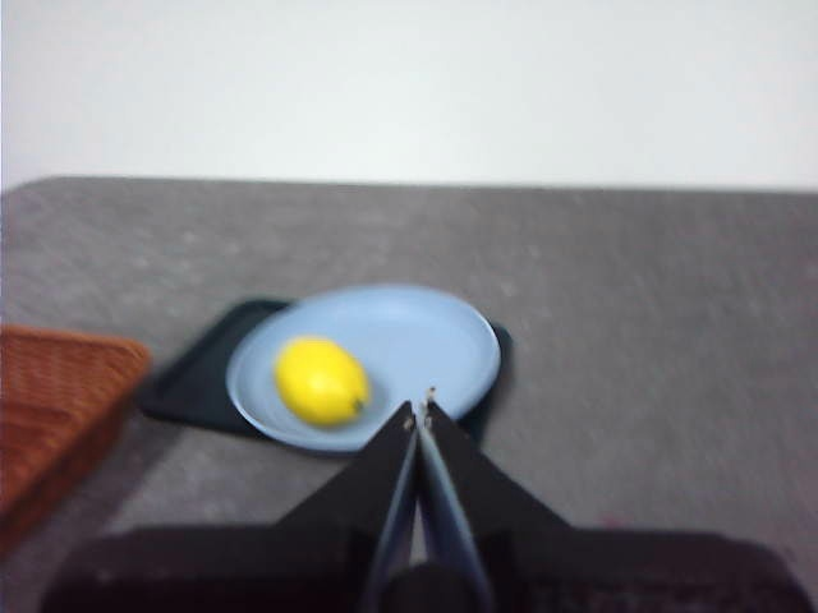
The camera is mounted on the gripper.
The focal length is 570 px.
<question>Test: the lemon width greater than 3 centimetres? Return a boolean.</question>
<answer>true</answer>
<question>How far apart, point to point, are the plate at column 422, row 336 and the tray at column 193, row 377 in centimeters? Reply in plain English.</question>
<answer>Somewhere around 19.0 centimetres.</answer>
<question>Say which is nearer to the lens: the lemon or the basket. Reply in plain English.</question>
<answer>The lemon, by the look of it.</answer>
